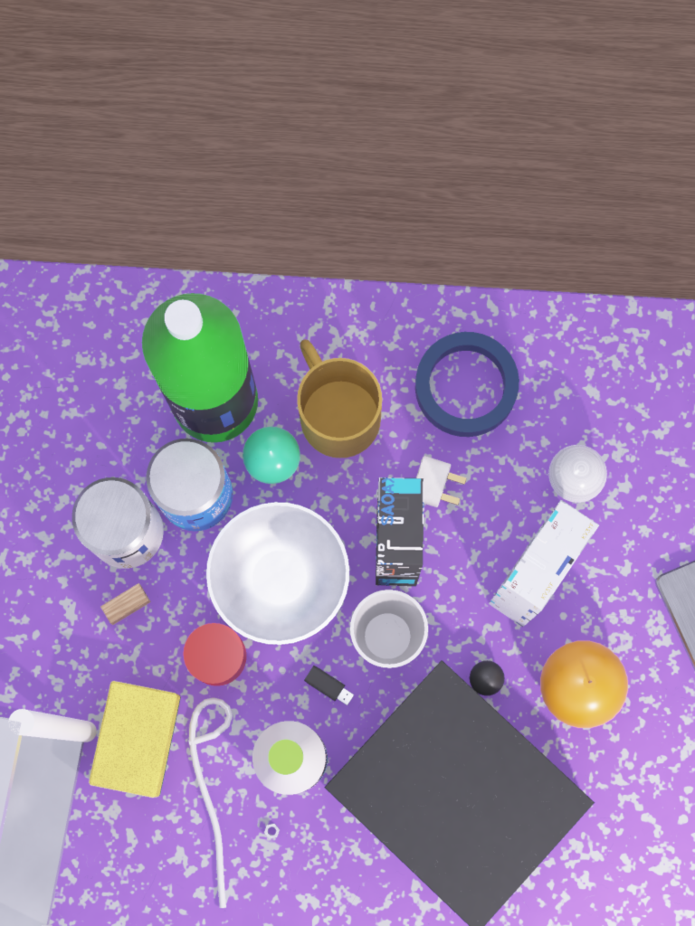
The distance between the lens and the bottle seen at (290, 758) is 1.4 meters.
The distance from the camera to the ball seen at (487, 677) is 1.6 meters.
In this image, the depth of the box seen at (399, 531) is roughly 1.5 meters.
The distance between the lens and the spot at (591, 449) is 1.6 meters.
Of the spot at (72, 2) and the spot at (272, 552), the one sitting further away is the spot at (72, 2).
